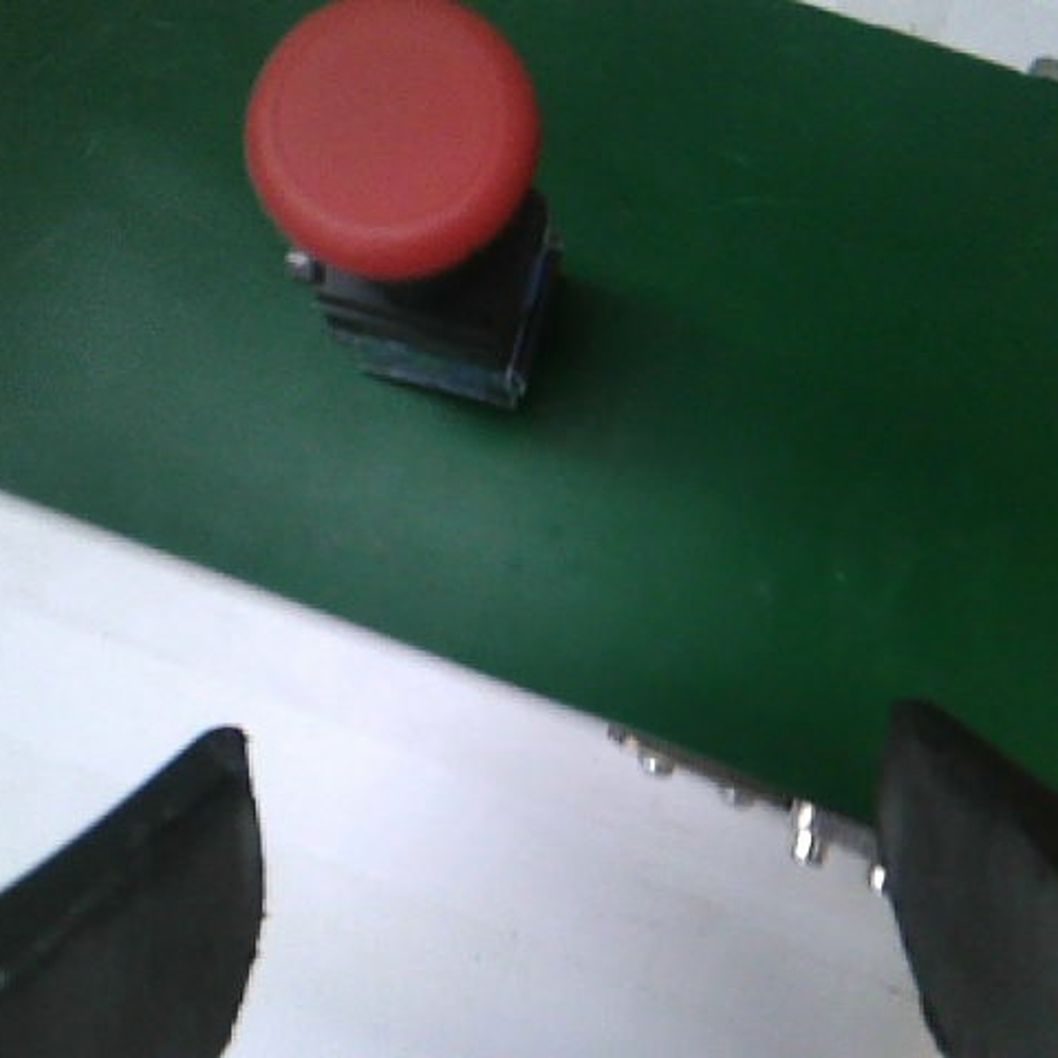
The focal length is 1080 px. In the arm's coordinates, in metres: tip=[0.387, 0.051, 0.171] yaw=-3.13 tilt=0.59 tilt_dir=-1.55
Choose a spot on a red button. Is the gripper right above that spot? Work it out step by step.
Red button: pixel (393, 131)
Going straight down, the gripper lands at: (592, 779)
Error right in the picture ≈ -0.022 m
Error up in the picture ≈ 0.082 m
Picture right, in the arm's axes = (cos(yaw), sin(yaw)) = (cos(-3.13), sin(-3.13)) = (-1.000, -0.012)
Picture up, in the arm's axes = (-sin(yaw), cos(yaw)) = (0.012, -1.000)
Move = error right × picture right + error up × picture up = -0.022 × (-1.000, -0.012) + 0.082 × (0.012, -1.000) = (0.023, -0.082) m
Target = tip + move = (0.387, 0.051) + (0.023, -0.082) = (0.410, -0.031) m
Distance to move = √(0.023² + (-0.082)²) = 0.085 m
Lined up (within 0.02 m)? 0.085 ≥ 0.02, so no
